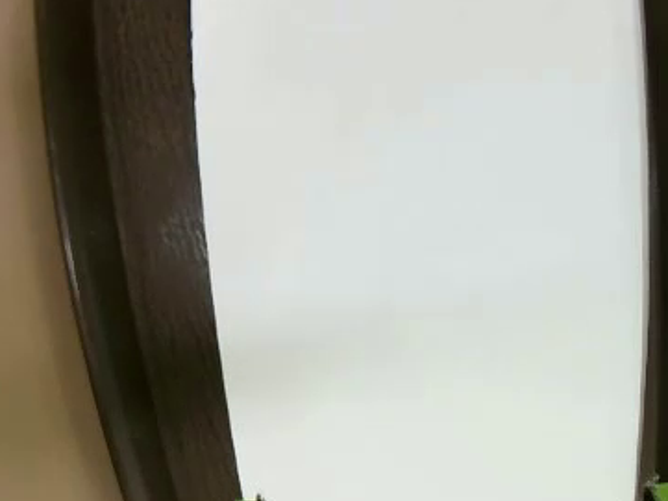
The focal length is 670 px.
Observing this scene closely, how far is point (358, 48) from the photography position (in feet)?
0.846

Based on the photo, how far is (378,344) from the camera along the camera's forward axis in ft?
0.907

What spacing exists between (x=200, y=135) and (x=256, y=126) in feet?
0.070

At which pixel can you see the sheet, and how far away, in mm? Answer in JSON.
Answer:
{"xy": [424, 256], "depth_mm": 278}

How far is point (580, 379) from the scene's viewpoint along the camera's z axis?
310 mm

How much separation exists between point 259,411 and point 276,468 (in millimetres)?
27

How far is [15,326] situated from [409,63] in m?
0.185

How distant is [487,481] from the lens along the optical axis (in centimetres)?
30.1

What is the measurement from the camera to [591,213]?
0.300 meters

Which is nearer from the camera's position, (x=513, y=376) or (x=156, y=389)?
(x=156, y=389)

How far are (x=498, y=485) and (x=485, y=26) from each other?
21.5 centimetres

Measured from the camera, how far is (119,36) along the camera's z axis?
23.2 centimetres

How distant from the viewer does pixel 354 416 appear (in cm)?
27.7

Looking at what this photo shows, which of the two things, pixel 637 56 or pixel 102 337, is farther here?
pixel 637 56

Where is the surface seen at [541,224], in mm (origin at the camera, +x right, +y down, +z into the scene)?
(94, -13, 293)

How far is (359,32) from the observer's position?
0.257 metres

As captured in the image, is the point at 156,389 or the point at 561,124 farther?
the point at 561,124

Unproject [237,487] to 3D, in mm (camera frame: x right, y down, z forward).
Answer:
(-42, 98, 265)
